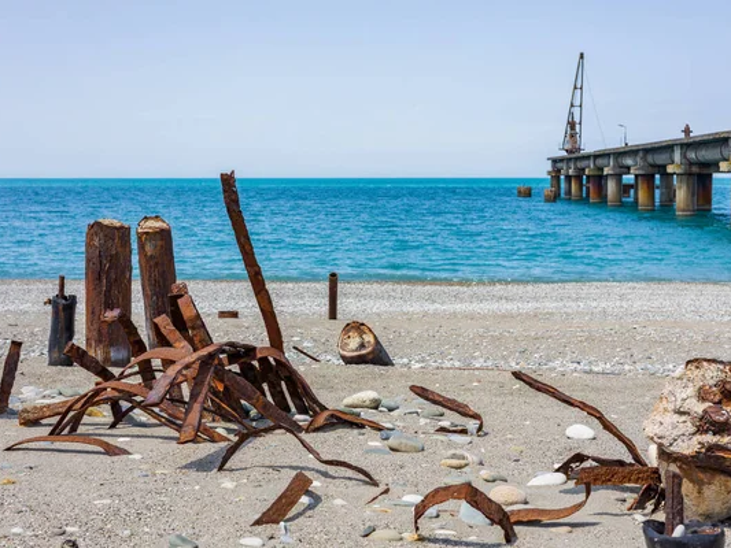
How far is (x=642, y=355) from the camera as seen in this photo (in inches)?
381

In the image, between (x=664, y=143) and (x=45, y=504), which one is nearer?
(x=45, y=504)

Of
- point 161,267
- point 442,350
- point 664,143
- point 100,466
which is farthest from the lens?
point 664,143

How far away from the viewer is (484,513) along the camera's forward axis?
10.6ft

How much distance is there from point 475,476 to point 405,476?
1.16ft

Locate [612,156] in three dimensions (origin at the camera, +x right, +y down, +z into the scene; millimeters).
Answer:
(15642, -7429, 53374)

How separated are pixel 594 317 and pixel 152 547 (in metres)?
11.5

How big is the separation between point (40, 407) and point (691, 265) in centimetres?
2337

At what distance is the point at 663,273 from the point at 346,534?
22165 mm

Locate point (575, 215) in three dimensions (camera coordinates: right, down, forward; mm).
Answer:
(13156, -3653, 52822)

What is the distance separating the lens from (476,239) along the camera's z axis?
127ft

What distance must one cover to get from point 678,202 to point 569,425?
129 ft

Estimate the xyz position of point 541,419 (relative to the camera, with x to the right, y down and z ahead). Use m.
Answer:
(1.14, 0.95, 5.45)

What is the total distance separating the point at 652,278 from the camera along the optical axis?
22.7m

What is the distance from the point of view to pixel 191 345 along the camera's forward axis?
4883 millimetres

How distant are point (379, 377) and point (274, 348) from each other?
2.25 m

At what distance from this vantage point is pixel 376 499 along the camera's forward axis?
3.71 meters

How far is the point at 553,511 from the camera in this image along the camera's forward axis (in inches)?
137

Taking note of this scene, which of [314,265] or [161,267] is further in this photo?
[314,265]

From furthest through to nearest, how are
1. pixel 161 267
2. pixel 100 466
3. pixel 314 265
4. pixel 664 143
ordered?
1. pixel 664 143
2. pixel 314 265
3. pixel 161 267
4. pixel 100 466

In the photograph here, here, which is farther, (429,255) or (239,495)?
(429,255)

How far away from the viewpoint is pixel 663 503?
3.60 metres

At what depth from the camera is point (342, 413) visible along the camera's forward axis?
4.85m
